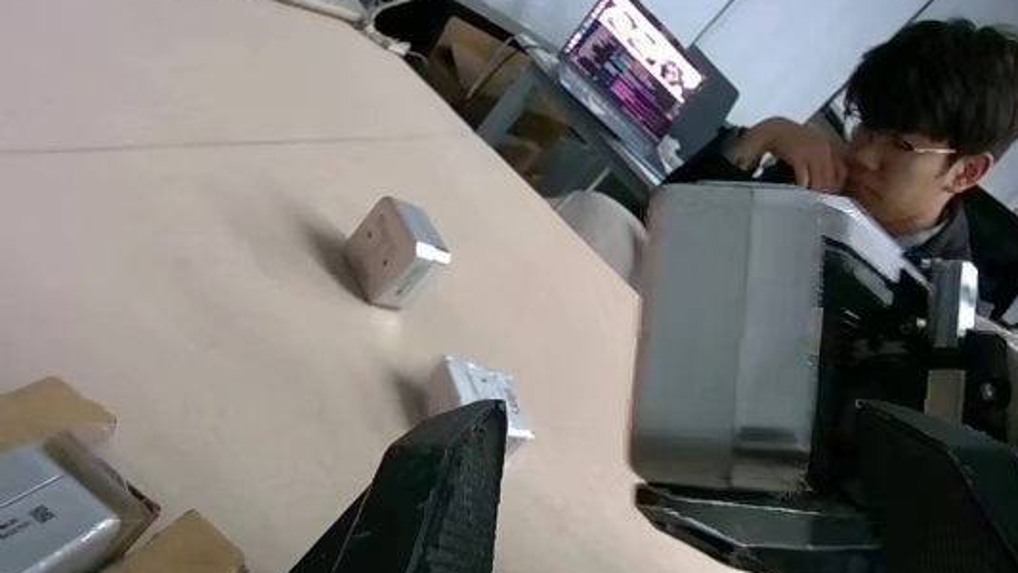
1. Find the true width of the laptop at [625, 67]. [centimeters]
About 28.3 cm, judging by the image.
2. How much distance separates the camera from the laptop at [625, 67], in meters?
It's about 1.607 m away.
